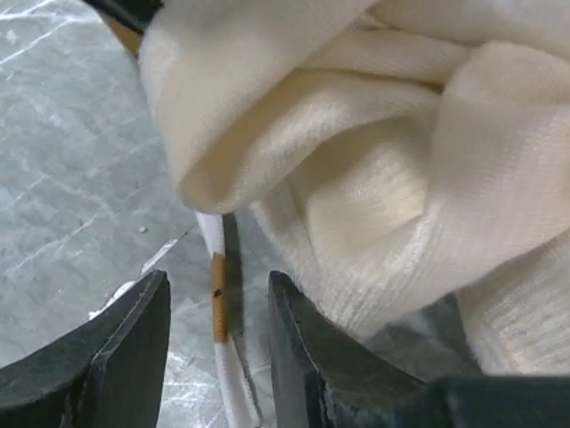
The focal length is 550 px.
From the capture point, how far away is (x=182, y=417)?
0.183 meters

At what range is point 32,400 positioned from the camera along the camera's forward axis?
0.060m

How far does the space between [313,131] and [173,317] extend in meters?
0.124

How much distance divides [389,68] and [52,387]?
2.74 inches

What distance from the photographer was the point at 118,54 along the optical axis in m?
0.239

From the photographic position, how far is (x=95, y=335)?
95mm

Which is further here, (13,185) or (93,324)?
(13,185)

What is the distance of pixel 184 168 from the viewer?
0.320 feet

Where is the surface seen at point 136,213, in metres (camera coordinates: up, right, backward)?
(0.000, -0.058, -0.212)

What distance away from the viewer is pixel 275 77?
0.285 feet

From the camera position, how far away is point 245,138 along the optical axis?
0.314 ft

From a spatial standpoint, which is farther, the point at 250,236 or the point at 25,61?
the point at 25,61

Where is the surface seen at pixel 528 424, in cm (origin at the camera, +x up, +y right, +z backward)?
(-1.2, 1.4, -3.3)

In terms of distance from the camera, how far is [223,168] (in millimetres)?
100

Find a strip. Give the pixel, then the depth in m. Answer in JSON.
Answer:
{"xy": [230, 395], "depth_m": 0.182}

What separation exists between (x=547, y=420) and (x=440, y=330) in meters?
0.149

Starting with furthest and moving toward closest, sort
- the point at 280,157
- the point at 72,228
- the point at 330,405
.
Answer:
the point at 72,228 > the point at 280,157 > the point at 330,405
